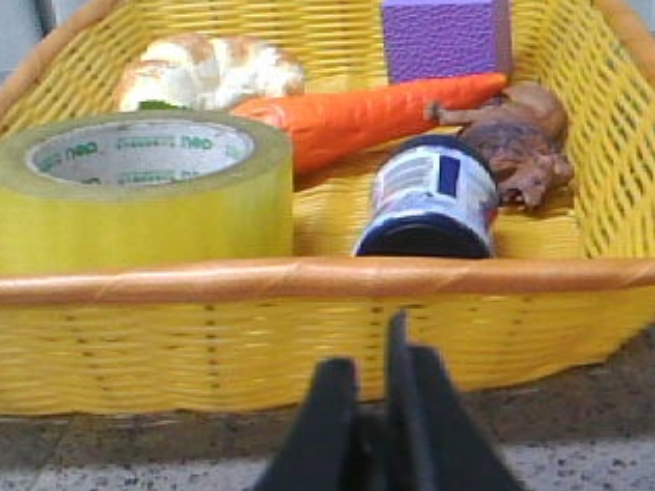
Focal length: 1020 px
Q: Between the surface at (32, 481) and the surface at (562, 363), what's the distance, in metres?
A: Roughly 0.160 m.
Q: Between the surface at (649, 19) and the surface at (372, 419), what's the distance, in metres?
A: Roughly 0.705 m.
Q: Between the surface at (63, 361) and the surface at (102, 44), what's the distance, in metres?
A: Roughly 0.292 m.
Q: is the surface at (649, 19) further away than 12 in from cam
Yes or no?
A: Yes.
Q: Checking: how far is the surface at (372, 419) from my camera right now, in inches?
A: Maybe 3.9 in.
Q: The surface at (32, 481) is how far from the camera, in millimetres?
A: It's roughly 307 mm from the lens.
